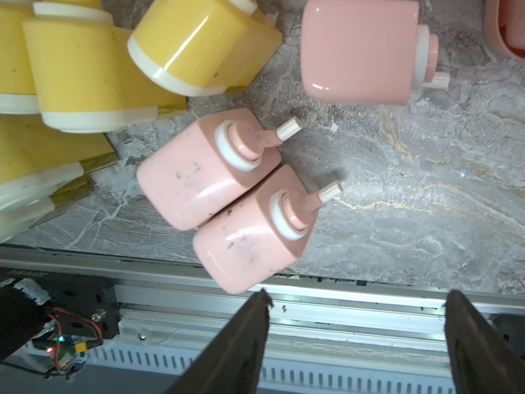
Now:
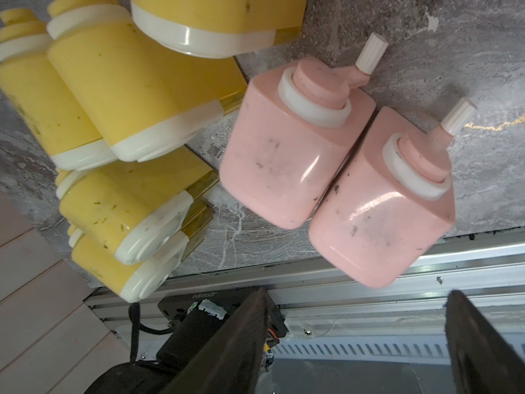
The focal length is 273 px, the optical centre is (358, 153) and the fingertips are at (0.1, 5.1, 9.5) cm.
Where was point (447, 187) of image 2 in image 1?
[302, 235]
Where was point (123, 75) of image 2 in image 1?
[89, 67]
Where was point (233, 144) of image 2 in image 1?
[163, 154]
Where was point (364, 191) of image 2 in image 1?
[248, 220]
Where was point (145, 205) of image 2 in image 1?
[31, 163]
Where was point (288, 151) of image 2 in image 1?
[204, 174]
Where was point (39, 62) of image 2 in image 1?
[2, 13]
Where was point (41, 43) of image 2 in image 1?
[14, 0]
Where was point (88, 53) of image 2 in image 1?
[68, 41]
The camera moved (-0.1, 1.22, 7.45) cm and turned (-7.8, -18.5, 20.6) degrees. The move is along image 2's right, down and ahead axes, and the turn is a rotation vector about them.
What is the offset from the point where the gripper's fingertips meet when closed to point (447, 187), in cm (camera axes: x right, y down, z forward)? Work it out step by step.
Same point in image 1: (302, 235)
Lens distortion: small, but non-square pixels can throw off triangulation
Depth ≈ 12.5 cm
Right of the camera = (x - centre x) · depth / focal length = (447 - 358) · 12.5 / 273 = 4.1 cm
Down from the camera = (y - centre y) · depth / focal length = (187 - 153) · 12.5 / 273 = 1.6 cm
Offset = (right, down, depth) - fingertips = (4.1, 1.6, 12.5) - (0.1, 5.1, 9.5) = (4.0, -3.5, 3.0) cm
If I closed now, would that point be between the fingertips? no
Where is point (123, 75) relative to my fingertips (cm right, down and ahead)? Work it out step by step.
Same point in image 1: (89, 67)
Lens distortion: small
Corrected for the turn = (89, 67) rotated by (7.8, 18.5, -20.6) degrees = (204, 118)
Shift in x = 204 - 123 = 81 px
Pixels from centre = 204 - 358 = -154 px
Depth = (focal length · move right - pixels from centre · move ahead) / shift = (273 · (-0.1) - (-154) · 7.45) / 81 = (-27.3 - (-1147.3)) / 81 = 1120 / 81 = 13.8 cm
Right of the camera ≈ -11.9 cm
Down from the camera ≈ -3.7 cm
Offset = (right, down, depth) - fingertips = (-11.9, -3.7, 13.8) - (0.1, 5.1, 9.5) = (-12.0, -8.8, 4.3) cm
If I closed now, would that point be between the fingertips? no
